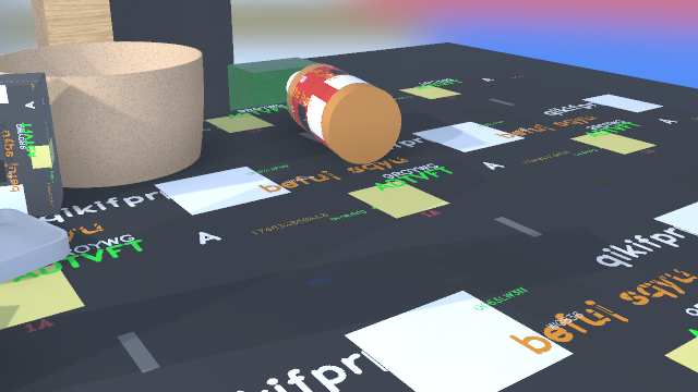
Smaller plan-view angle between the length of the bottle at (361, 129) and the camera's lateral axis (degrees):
68°
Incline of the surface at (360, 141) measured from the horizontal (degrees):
90°
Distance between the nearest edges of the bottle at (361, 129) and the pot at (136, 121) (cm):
7 cm
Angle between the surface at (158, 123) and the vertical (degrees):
5°
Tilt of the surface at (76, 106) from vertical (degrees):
2°
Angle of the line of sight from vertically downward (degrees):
69°
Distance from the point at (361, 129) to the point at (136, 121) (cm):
15 cm
